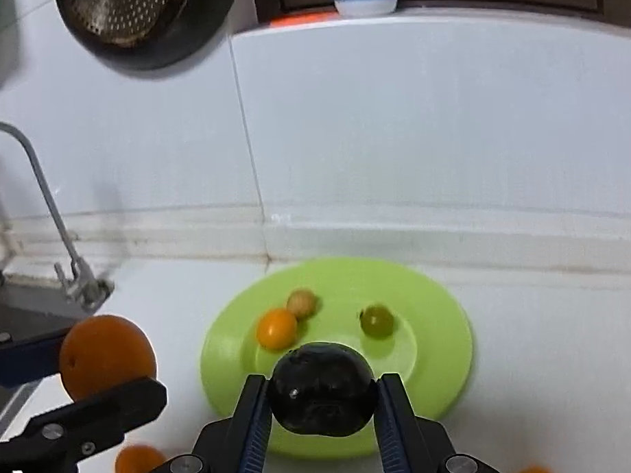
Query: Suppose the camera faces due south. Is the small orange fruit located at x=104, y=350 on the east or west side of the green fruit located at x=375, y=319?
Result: east
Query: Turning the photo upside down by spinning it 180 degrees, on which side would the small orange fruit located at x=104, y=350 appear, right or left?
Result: right
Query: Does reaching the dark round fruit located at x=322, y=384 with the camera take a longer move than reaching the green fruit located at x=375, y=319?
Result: no
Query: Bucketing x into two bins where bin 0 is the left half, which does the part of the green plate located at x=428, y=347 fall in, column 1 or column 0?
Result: column 1
